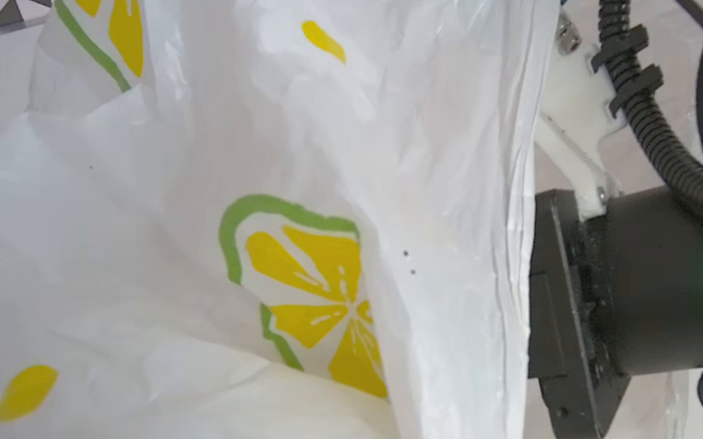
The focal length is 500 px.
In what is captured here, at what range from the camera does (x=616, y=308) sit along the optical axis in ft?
0.42

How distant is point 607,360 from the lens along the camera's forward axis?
0.440 ft

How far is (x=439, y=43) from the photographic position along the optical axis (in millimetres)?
145

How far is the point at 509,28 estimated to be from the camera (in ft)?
0.44

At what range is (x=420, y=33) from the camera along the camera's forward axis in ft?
0.49

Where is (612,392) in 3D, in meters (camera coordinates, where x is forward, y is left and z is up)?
(0.132, -0.077, -0.047)

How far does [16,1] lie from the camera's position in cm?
48.7

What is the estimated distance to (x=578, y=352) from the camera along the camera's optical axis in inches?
4.77

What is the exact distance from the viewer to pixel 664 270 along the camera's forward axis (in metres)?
0.12

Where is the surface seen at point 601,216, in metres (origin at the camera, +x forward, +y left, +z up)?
(0.135, -0.072, 0.001)

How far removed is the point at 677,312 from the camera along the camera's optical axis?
0.12 meters
